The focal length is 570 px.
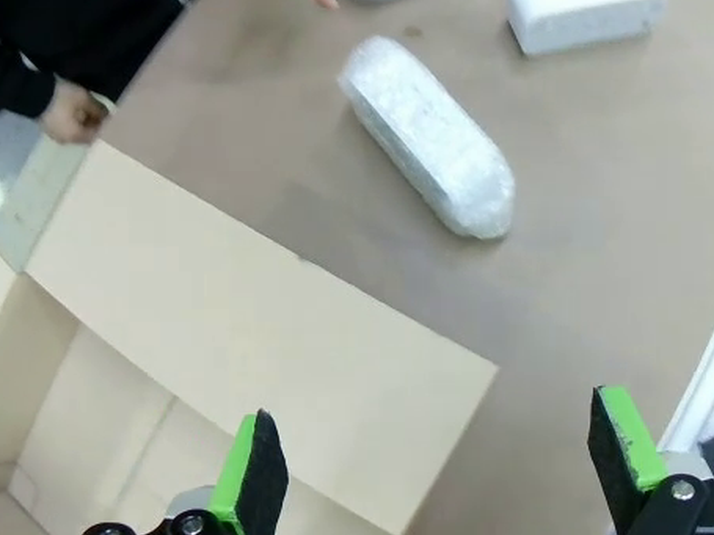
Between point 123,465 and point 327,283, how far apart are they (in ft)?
0.924

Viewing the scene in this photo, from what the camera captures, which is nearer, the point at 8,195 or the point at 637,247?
the point at 637,247

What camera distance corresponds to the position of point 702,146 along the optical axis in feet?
1.394

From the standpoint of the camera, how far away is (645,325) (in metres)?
0.410

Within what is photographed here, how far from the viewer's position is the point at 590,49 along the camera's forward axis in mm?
460

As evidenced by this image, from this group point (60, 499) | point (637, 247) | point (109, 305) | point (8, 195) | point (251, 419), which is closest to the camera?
point (251, 419)

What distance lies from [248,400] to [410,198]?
0.703ft

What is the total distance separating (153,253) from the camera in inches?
14.91

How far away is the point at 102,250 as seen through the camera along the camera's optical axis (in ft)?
1.269

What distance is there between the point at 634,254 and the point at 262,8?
16.70 inches

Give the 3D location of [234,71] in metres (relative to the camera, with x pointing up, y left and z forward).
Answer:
(0.189, 0.121, 0.521)

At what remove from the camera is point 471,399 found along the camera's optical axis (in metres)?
0.324

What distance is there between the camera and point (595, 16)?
413 mm

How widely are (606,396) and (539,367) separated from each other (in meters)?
0.311

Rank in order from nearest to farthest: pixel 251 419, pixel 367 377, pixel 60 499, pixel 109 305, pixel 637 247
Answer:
1. pixel 251 419
2. pixel 367 377
3. pixel 109 305
4. pixel 637 247
5. pixel 60 499

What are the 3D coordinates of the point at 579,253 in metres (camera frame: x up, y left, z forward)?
(0.011, -0.178, 0.430)

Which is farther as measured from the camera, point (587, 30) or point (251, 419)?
point (587, 30)

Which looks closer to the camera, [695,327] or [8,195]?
[695,327]

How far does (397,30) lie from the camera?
0.498 meters

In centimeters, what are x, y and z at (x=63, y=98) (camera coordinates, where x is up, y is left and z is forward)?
(21.4, 38.3, 64.7)

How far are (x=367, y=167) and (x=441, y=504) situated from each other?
0.929 ft

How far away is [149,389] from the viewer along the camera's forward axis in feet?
1.549

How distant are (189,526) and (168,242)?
0.303 m
